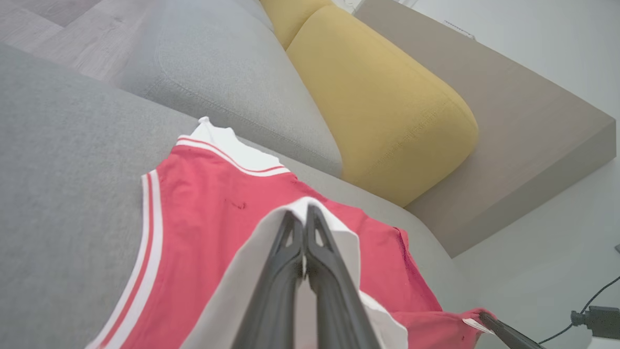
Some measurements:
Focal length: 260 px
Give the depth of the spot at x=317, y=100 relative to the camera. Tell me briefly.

About 110.5 cm.

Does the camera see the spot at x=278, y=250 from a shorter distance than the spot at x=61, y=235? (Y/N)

Y.

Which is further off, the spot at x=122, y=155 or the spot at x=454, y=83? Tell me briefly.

The spot at x=454, y=83, I'd say.

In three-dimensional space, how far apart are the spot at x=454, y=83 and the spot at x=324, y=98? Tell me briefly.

roughly 50.5 cm

